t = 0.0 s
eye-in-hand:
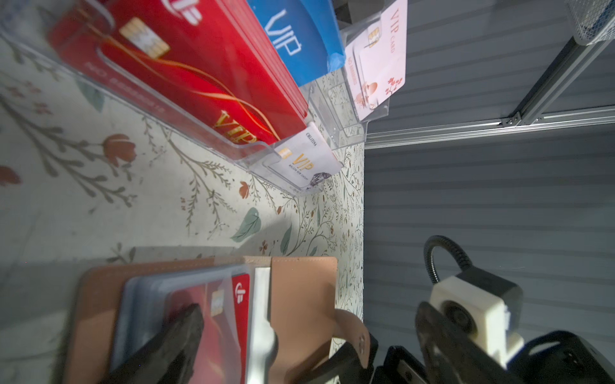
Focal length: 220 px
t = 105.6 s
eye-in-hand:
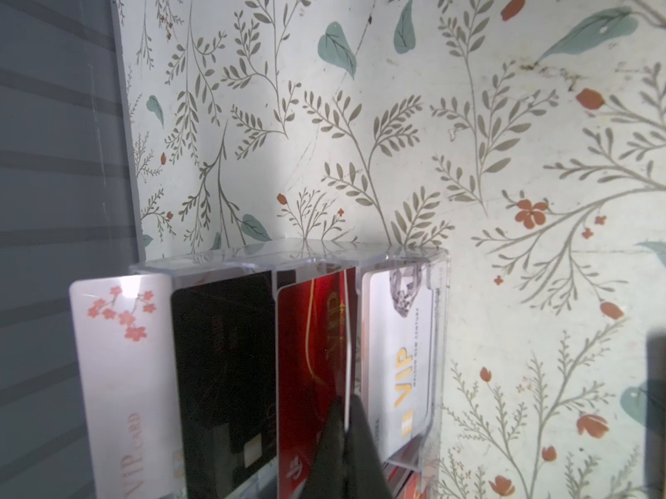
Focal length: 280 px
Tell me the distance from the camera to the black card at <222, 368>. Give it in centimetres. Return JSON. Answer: {"answer_cm": 11.1}
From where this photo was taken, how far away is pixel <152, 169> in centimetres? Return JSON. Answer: {"answer_cm": 25.0}
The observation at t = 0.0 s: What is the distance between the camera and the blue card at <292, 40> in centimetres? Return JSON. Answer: {"answer_cm": 10.9}
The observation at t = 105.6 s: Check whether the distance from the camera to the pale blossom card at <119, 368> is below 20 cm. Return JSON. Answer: {"answer": true}
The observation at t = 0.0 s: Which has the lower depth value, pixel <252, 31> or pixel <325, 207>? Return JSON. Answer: {"answer": "pixel <252, 31>"}
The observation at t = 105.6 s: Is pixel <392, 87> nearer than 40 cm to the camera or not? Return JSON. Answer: {"answer": true}
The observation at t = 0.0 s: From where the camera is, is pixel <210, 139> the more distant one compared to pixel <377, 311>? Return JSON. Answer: {"answer": false}
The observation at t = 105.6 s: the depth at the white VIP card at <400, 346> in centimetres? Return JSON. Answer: {"answer_cm": 12.9}
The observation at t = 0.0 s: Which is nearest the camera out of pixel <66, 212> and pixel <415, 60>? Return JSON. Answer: {"answer": "pixel <66, 212>"}
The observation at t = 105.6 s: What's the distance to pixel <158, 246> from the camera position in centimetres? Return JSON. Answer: {"answer_cm": 25.9}
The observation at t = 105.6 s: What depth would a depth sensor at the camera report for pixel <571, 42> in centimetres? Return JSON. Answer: {"answer_cm": 11.3}
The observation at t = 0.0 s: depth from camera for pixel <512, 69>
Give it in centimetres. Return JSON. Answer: {"answer_cm": 48.5}
